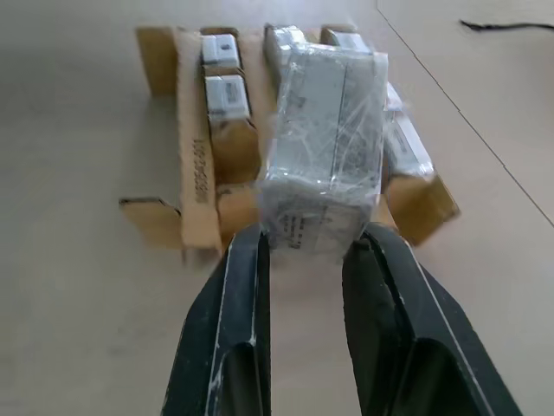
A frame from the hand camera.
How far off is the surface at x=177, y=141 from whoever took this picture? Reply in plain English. The range from the camera to the surface at x=177, y=141 is 23.3 centimeters.
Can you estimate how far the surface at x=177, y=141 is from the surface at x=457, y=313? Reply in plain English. Between the surface at x=457, y=313 and the surface at x=177, y=141, the distance is 20.9 centimeters.
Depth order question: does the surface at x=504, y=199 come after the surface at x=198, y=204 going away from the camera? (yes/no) yes
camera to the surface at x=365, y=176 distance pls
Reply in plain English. Relative to the camera, the surface at x=365, y=176 sits at a depth of 7.5 centimeters.
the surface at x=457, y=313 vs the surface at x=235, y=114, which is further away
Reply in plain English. Of the surface at x=457, y=313 and the surface at x=235, y=114, the one farther from the camera is the surface at x=235, y=114.
